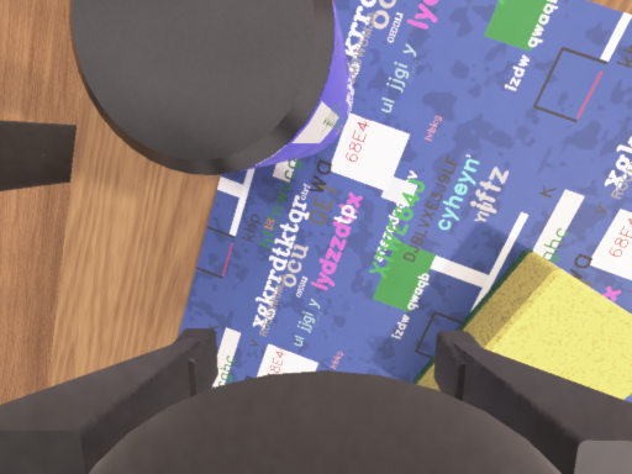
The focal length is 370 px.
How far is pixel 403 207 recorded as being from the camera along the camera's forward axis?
20.9 centimetres

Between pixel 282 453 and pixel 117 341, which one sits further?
pixel 117 341

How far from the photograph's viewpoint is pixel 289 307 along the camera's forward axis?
9.17 inches

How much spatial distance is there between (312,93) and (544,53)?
0.157m

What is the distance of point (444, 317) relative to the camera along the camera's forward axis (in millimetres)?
221

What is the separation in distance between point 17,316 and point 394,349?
3.985ft

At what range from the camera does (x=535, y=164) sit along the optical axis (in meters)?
0.194

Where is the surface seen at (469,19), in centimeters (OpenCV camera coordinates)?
(7.5, -10.7, 18.2)

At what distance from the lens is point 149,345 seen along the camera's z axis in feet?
0.841

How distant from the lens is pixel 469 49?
0.608ft

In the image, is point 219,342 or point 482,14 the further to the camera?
point 219,342

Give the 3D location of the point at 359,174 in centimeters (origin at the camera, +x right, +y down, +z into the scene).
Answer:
(2.4, -3.5, 20.7)

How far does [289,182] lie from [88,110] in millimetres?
128

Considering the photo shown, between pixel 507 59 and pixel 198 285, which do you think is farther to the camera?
pixel 198 285

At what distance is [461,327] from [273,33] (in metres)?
0.190

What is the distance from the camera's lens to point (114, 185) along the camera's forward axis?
0.231 metres

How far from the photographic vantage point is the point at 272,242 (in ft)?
0.735

